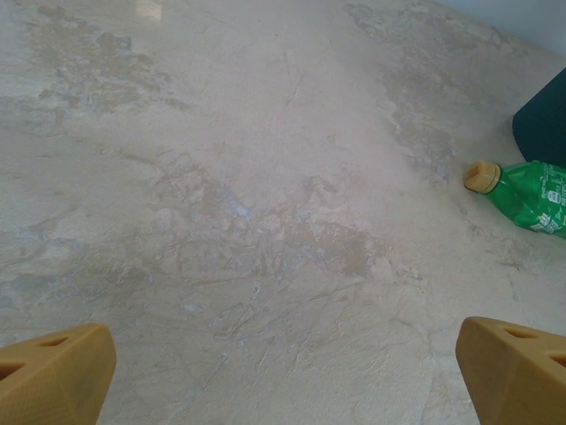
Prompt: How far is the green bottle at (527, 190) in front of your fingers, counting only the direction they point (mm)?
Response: 240 mm or so.

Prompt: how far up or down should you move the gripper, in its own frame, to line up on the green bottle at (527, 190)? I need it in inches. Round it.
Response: The gripper should go 2 in down.

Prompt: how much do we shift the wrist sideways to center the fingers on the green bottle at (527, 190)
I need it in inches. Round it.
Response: Should be 9 in right.

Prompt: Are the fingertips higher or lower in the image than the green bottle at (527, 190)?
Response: The fingertips are lower in the image.

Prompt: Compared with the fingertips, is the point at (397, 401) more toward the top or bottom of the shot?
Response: The point at (397, 401) is nearer the bottom of the shot than the fingertips.

